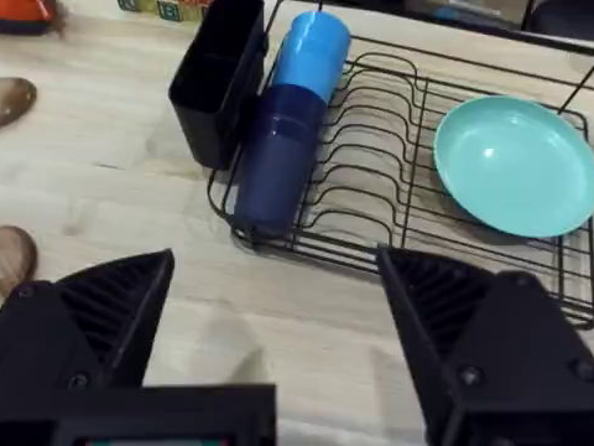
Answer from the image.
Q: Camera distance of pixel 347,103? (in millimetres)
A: 563 mm.
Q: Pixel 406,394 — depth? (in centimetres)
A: 42 cm.
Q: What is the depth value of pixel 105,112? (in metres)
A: 0.53 m.
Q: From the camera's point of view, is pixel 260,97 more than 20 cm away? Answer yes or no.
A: Yes.
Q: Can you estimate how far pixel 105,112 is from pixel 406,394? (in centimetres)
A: 45 cm.
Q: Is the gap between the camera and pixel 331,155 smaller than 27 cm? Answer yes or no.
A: No.
